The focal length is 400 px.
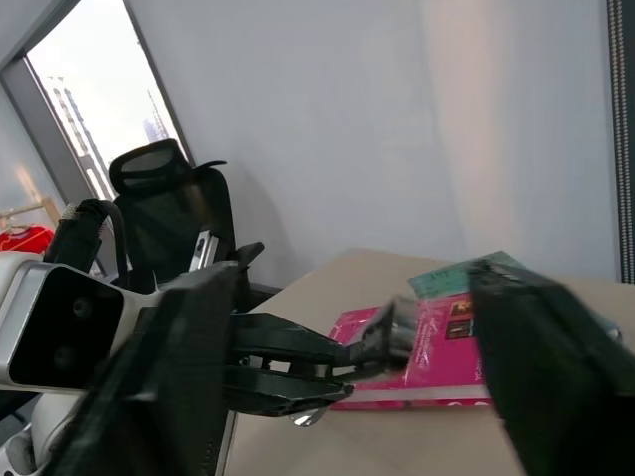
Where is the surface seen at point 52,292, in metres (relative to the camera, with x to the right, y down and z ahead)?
(-0.096, 0.020, 0.140)

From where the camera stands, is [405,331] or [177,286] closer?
[177,286]

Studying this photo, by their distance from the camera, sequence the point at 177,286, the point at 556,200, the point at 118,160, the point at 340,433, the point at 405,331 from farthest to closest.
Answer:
the point at 118,160, the point at 556,200, the point at 340,433, the point at 405,331, the point at 177,286

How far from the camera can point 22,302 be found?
133mm

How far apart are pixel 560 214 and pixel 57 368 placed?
851 mm

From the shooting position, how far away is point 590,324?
0.066m

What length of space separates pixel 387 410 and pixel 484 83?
643mm

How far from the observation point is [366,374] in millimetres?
142

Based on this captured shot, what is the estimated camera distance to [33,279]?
0.449ft

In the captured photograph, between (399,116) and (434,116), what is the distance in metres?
0.085

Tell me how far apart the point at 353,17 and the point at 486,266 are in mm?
931

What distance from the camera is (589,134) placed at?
0.687 metres

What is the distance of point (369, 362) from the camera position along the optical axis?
139mm

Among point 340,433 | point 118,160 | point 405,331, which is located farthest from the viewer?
point 118,160

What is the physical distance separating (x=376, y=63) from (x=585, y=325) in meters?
0.925

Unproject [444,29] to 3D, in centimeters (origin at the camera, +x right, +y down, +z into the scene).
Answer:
(25.3, -41.5, 77.3)

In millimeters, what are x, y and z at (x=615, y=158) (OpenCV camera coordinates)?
(511, -137, 668)

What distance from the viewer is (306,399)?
0.142m

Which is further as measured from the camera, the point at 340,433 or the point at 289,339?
the point at 340,433

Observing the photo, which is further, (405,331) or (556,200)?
(556,200)

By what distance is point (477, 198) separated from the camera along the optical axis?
2.837 feet

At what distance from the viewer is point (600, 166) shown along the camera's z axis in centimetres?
69.2

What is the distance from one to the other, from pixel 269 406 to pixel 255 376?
0.012 meters
